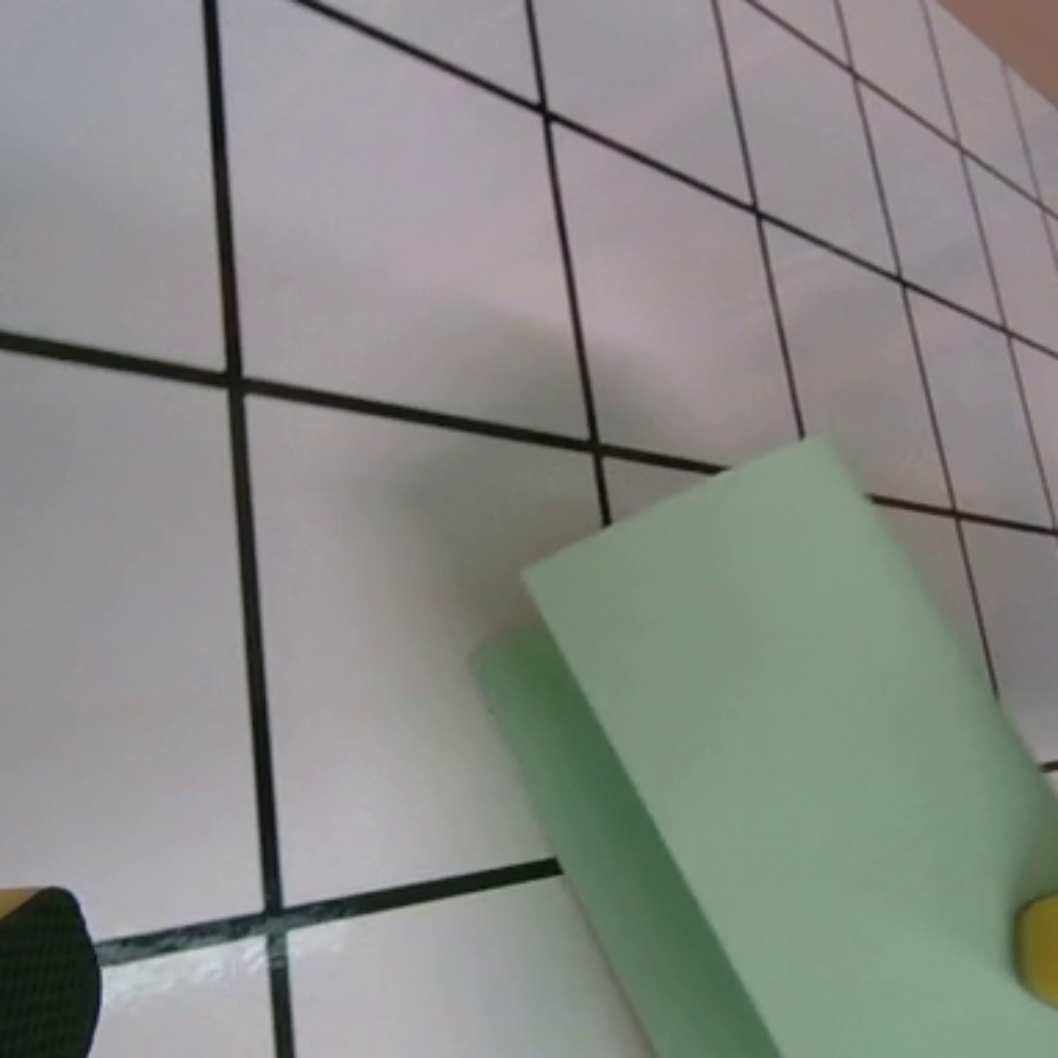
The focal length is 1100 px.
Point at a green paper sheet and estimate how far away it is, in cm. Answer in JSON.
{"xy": [804, 821], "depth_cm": 19.6}
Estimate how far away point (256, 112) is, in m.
0.234
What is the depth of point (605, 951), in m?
0.239
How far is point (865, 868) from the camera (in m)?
0.195
